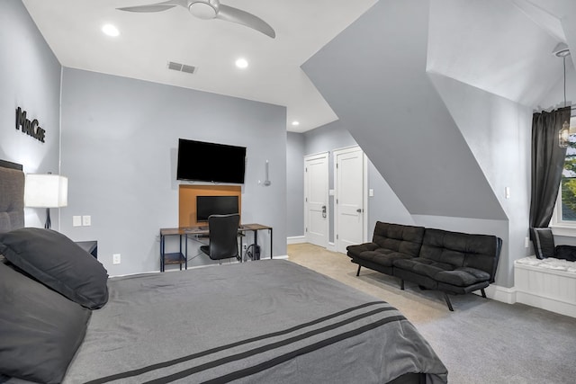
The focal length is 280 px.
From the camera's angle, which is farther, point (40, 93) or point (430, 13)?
point (40, 93)

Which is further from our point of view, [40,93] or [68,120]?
[68,120]

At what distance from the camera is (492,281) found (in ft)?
10.3

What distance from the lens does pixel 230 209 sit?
4.51 m

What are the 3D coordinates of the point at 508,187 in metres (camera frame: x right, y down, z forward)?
(2.50, -0.05, 3.23)

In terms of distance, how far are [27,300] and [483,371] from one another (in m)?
2.61

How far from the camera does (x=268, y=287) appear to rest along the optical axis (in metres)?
1.74

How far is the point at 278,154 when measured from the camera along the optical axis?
5.01 meters

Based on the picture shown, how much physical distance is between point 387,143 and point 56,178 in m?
3.44

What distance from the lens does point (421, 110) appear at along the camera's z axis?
289cm

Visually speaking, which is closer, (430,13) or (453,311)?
(430,13)

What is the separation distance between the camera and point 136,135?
3975mm

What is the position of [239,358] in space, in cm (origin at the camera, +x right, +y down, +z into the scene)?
(-17, 59, 101)

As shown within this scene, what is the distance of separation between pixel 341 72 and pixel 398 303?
2.65m

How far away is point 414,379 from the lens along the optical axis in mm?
1430

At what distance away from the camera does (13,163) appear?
218 centimetres

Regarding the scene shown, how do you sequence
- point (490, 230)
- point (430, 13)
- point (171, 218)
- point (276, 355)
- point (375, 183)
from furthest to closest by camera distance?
point (375, 183), point (171, 218), point (490, 230), point (430, 13), point (276, 355)

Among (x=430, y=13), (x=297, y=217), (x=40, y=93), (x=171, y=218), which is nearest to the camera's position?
(x=430, y=13)

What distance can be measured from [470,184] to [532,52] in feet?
4.65

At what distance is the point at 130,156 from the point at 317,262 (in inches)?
135

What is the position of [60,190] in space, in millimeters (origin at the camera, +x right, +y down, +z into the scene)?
(-1980, -16, 2479)

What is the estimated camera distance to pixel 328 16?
2580 millimetres

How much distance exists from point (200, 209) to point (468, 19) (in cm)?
380
